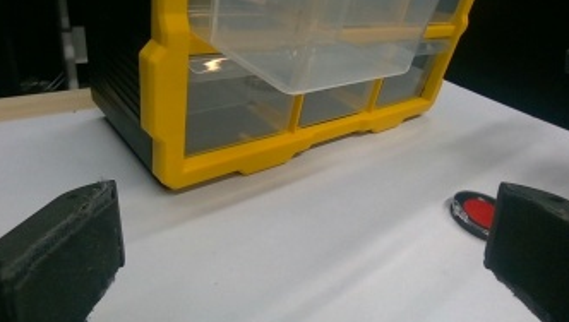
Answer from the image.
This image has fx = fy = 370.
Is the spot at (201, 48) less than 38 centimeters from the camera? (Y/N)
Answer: Y
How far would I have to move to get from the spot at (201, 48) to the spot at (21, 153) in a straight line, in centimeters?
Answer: Looks like 18.3 centimeters.
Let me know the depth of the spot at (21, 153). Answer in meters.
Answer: Around 0.293 meters.
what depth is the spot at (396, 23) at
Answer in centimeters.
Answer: 22.0 centimeters from the camera.
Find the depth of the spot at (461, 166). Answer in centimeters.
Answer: 41.1 centimeters or so.
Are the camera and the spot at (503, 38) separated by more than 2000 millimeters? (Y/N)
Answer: N
